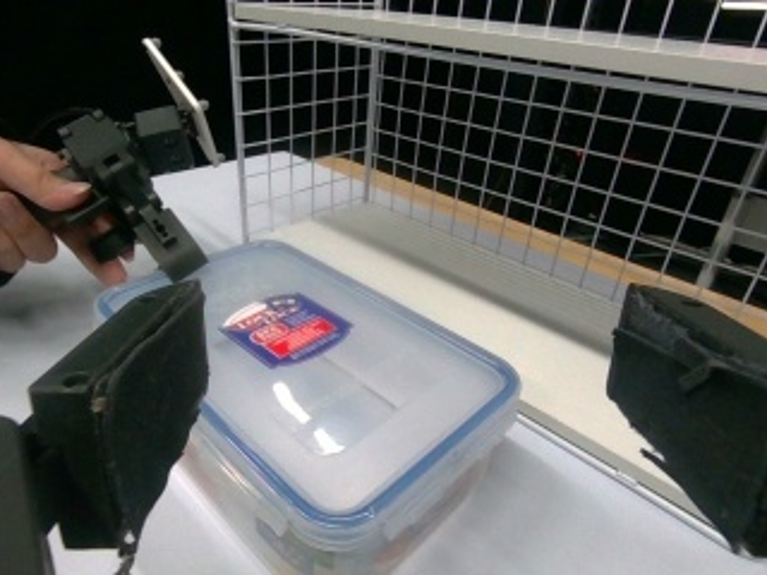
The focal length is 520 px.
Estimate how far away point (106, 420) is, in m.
0.062
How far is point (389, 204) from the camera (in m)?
0.556
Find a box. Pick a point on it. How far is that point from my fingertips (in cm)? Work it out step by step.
Where the fingertips would meet: at (397, 327), depth ≈ 11.2 cm
Box: at (358, 408), depth ≈ 20.7 cm
Ahead = object depth - fingertip depth = 20.7 - 11.2 = 9.5 cm
Right of the fingertips ≈ -0.8 cm
Down from the fingertips ≈ 3.9 cm
Straight-line distance = √(ahead² + right² + down²) = √(9.5² + (-0.8)² + 3.9²) = 10.3 cm
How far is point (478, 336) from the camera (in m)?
0.353
